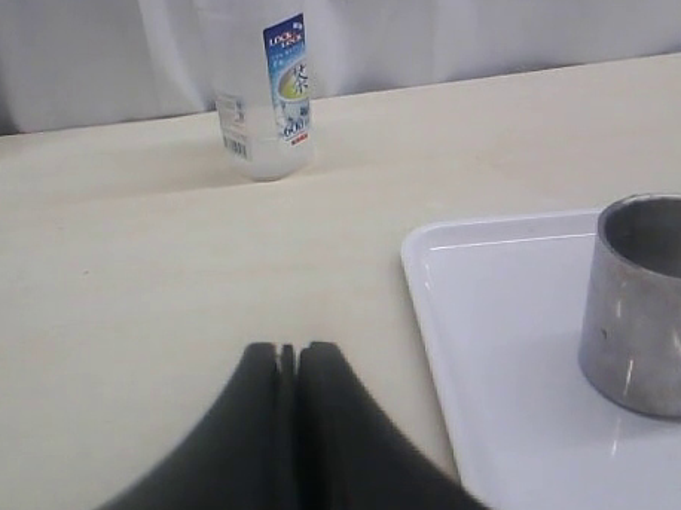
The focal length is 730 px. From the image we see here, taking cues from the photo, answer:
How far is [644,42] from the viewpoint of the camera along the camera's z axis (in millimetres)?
700

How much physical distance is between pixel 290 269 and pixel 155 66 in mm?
286

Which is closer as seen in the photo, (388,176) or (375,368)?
(375,368)

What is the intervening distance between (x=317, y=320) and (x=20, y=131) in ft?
1.31

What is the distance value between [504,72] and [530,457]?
446mm

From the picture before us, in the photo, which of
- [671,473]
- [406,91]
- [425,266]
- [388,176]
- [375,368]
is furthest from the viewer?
[406,91]

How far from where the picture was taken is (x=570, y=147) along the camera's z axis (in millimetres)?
569

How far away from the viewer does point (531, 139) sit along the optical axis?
586 millimetres

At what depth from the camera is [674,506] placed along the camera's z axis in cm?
31.9

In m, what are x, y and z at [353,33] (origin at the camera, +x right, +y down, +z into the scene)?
(0.011, -0.198, 0.652)

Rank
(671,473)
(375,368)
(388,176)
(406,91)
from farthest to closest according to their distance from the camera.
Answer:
(406,91)
(388,176)
(375,368)
(671,473)

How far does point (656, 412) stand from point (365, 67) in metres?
0.42

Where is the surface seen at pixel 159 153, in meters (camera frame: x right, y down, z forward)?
(-0.153, -0.085, 0.610)

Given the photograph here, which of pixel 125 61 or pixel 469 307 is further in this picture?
pixel 125 61

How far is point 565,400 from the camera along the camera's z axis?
1.205 ft

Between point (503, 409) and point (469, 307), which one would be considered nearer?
point (503, 409)

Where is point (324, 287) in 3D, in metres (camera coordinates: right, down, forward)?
(-0.010, 0.020, 0.448)

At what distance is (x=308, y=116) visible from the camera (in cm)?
55.8

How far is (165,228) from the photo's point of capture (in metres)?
0.51

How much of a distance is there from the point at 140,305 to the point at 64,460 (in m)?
0.12

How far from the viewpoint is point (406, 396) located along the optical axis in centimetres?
37.2

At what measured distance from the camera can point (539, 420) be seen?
14.10 inches

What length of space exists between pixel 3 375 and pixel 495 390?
0.27m
